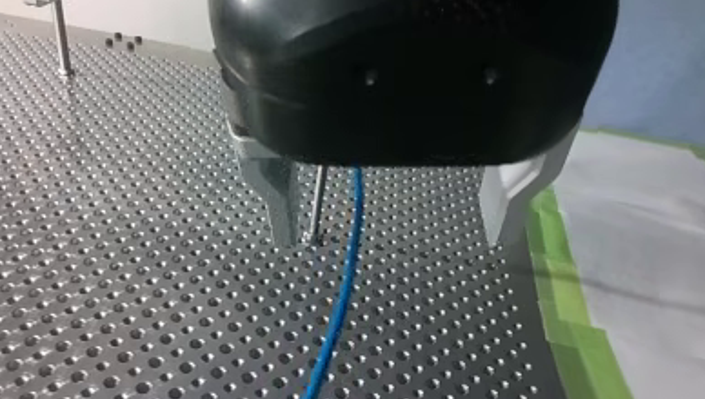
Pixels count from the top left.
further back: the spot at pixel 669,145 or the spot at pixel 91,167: spot at pixel 669,145
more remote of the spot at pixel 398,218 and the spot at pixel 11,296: spot at pixel 398,218
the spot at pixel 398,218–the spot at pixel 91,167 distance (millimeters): 294
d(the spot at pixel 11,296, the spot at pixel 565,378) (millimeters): 391
